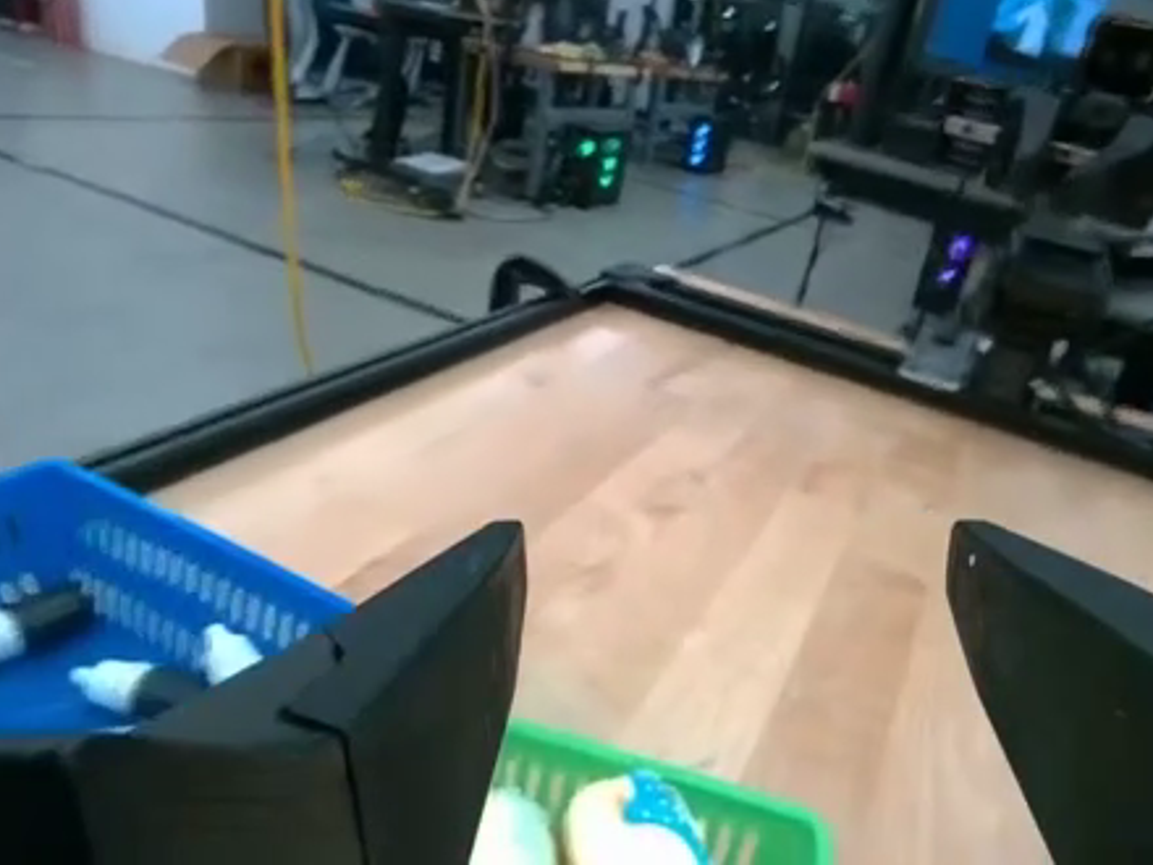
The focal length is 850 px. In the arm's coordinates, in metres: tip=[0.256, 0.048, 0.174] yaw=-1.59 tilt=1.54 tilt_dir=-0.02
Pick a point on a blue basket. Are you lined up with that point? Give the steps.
Blue basket: pixel (35, 528)
Spot straight below the gripper: below the image
Offset right in the image ≈ -0.212 m
Offset up in the image ≈ 0.171 m
Image right, in the arm's axes = (cos(yaw), sin(yaw)) = (cos(-1.59), sin(-1.59)) = (-0.019, -1.000)
Image up, in the arm's axes = (-sin(yaw), cos(yaw)) = (1.000, -0.019)
Move = offset right * image right + offset up * image up = -0.212 * (-0.019, -1.000) + 0.171 * (1.000, -0.019) = (0.175, 0.209) m
Goal = tip + move = (0.256, 0.048) + (0.175, 0.209) = (0.431, 0.257) m
Distance to move = sqrt(0.175^2 + 0.209^2) = 0.273 m
Lined up (within 0.02 m)? 0.273 >= 0.02, so no
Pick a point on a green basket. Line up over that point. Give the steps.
Green basket: pixel (763, 829)
Spot straight below the gripper: below the image
Offset right in the image ≈ 0.046 m
Offset up in the image ≈ 0.081 m
Image right, in the arm's axes = (cos(yaw), sin(yaw)) = (cos(-1.59), sin(-1.59)) = (-0.019, -1.000)
Image up, in the arm's axes = (-sin(yaw), cos(yaw)) = (1.000, -0.019)
Move = offset right * image right + offset up * image up = 0.046 * (-0.019, -1.000) + 0.081 * (1.000, -0.019) = (0.080, -0.048) m
Goal = tip + move = (0.256, 0.048) + (0.080, -0.048) = (0.336, 0.000) m
Distance to move = sqrt(0.080^2 + (-0.048)^2) = 0.093 m
Lined up to begin with (within 0.02 m)? 0.093 >= 0.02, so no
